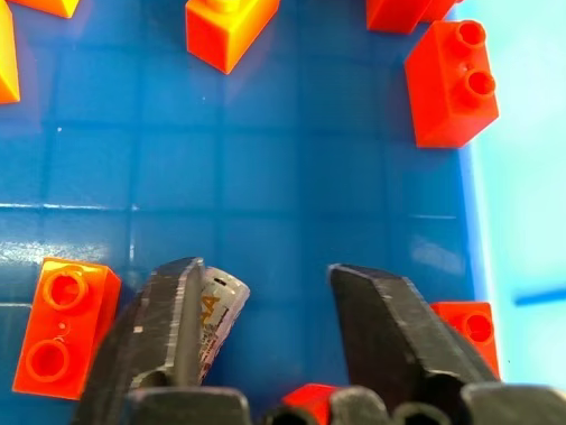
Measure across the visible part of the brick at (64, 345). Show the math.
Real size ≈ 3.0 cm
Endpoints: (53, 397), (84, 263)
Size in the image = √((84 - 53)² + (397 - 263)²) = 138 px
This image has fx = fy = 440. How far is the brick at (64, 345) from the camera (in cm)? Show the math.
Depth = focal length · real size / size in the image = 440 · 3.0 / 138 = 9.6 cm
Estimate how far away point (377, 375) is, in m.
0.082
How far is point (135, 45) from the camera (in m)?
0.134
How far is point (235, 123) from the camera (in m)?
0.131
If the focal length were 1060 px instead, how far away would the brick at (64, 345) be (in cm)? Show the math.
Depth = focal length · real size / size in the image = 1060 · 3.0 / 138 = 23.0 cm
